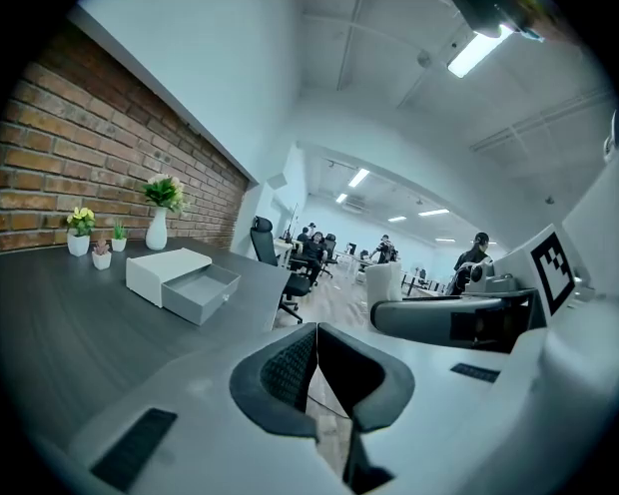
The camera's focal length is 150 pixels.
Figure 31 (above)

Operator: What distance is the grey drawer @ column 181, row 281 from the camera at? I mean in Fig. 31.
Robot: 0.35 m.
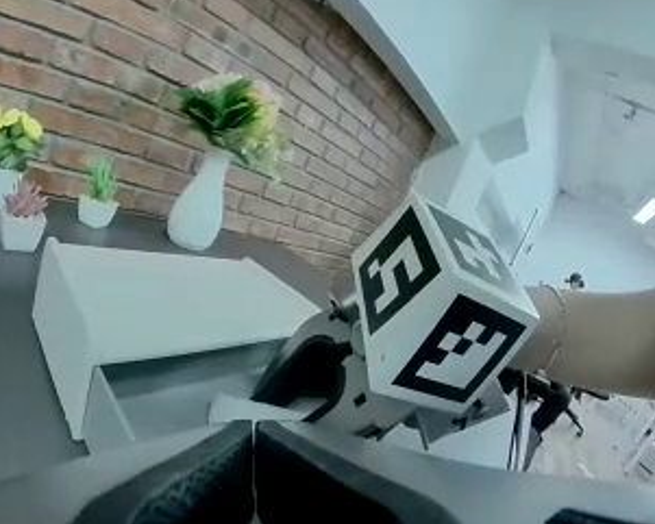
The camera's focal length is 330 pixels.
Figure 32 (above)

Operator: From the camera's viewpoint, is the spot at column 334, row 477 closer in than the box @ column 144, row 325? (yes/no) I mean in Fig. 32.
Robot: yes
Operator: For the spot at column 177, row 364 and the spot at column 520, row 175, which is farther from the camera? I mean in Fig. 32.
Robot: the spot at column 520, row 175
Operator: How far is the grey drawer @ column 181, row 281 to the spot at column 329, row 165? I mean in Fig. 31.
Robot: Best guess: 4.31 m.
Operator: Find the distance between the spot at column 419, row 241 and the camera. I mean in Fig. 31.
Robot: Around 4.16 m.
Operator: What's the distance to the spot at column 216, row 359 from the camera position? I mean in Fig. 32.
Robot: 0.27 m, roughly.
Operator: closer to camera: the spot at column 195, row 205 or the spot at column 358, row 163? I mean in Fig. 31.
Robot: The spot at column 195, row 205, by the look of it.
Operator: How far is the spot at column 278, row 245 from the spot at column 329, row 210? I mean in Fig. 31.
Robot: Best guess: 2.59 m.
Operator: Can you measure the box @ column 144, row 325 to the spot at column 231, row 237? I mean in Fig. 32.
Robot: It's about 0.64 m.
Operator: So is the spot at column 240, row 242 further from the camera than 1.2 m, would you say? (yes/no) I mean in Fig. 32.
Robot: no
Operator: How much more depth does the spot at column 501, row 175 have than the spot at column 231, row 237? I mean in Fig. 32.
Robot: 1.30 m.
